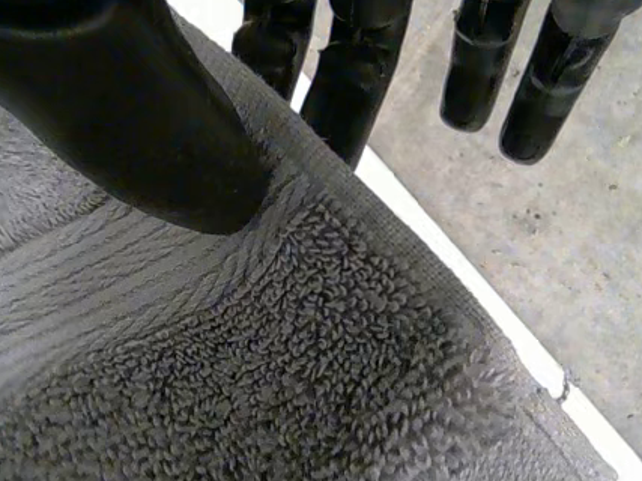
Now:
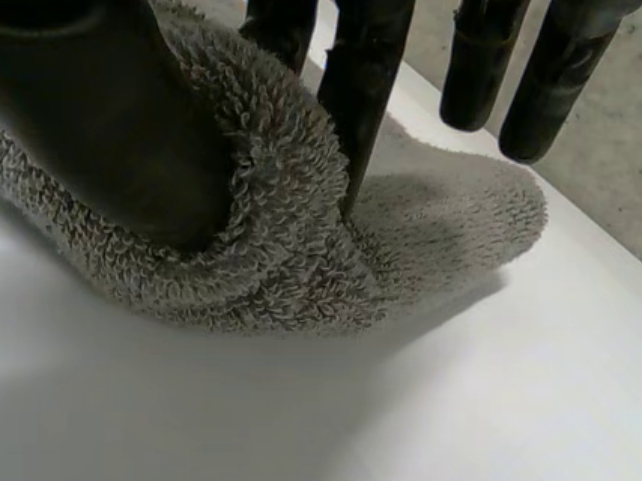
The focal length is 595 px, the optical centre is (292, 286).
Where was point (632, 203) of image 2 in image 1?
[504, 247]
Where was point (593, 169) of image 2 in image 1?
[472, 208]
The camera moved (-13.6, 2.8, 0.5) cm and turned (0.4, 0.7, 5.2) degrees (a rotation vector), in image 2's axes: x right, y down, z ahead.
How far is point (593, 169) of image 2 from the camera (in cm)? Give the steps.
Match in image 1: (472, 208)
Lens distortion: small
Without the rotation = (472, 208) rotated by (-0.4, -0.7, -5.2) degrees = (456, 197)
Shift in x = 456 - 593 = -137 px
Pixels from centre = 456 - 292 = 164 px
Depth = (focal length * move right - pixels from centre * move ahead) / shift = (595 * (-13.6) - 164 * 0.5) / (-137) = (-8092 - 82) / (-137) = -8174 / (-137) = 59.7 cm
